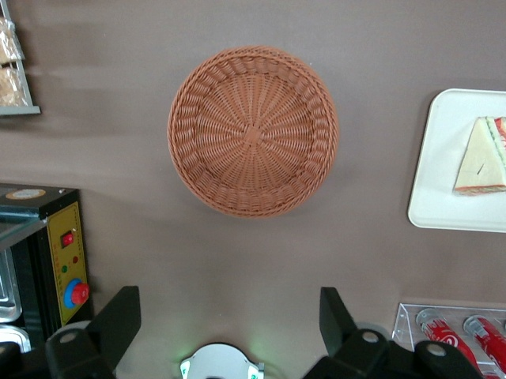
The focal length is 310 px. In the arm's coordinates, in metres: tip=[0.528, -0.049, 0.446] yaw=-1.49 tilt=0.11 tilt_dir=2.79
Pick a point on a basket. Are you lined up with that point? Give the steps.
Basket: at (253, 130)
Where the gripper would land: (257, 160)
Gap right in the image ≈ -0.007 m
Gap up in the image ≈ 0.057 m
Image right, in the arm's axes = (cos(yaw), sin(yaw)) = (cos(-1.49), sin(-1.49)) = (0.081, -0.997)
Image up, in the arm's axes = (-sin(yaw), cos(yaw)) = (0.997, 0.081)
Move = gap right × image right + gap up × image up = -0.007 × (0.081, -0.997) + 0.057 × (0.997, 0.081) = (0.056, 0.012) m
New position = tip + move = (0.528, -0.049) + (0.056, 0.012) = (0.584, -0.037) m
Length of the move = √(0.056² + 0.012²) = 0.057 m
Lined up (within 0.02 m)? 0.057 ≥ 0.02, so no
